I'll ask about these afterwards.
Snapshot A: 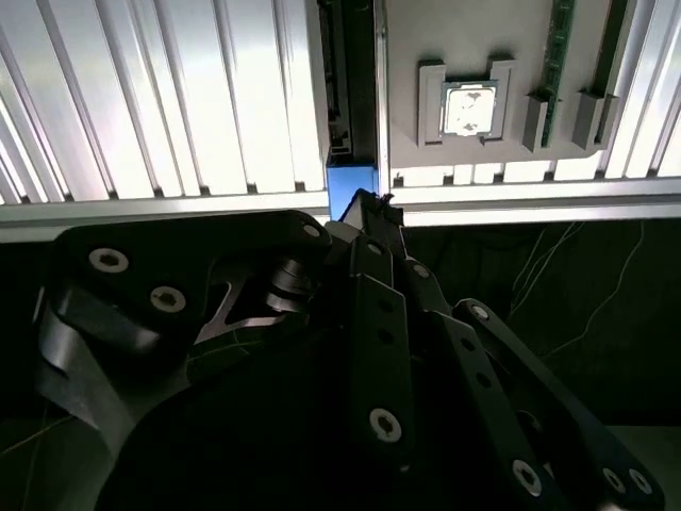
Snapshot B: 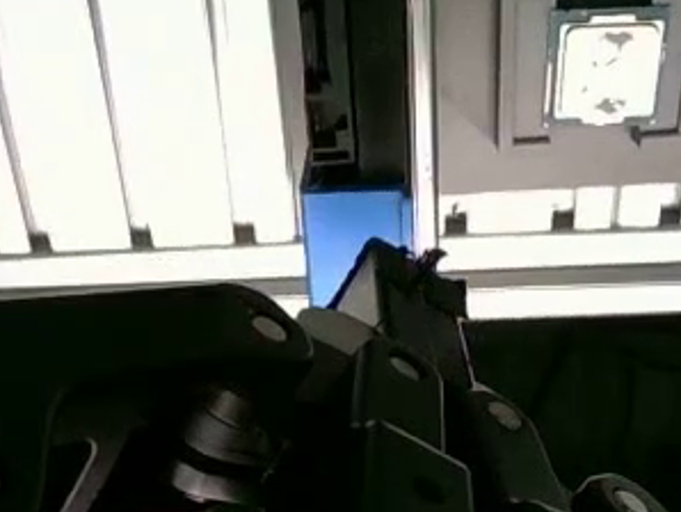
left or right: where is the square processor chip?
Right.
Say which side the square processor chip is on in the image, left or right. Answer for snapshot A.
Right.
